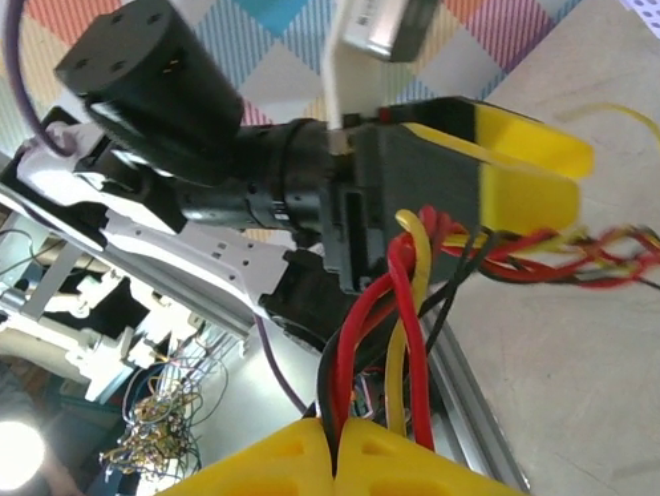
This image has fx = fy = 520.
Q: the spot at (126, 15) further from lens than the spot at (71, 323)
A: no
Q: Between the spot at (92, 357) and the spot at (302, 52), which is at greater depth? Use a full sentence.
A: In this photo, of the spot at (92, 357) and the spot at (302, 52), the more distant one is the spot at (92, 357).
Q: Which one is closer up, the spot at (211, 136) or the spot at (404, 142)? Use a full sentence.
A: Of the spot at (211, 136) and the spot at (404, 142), nearest the camera position is the spot at (404, 142).
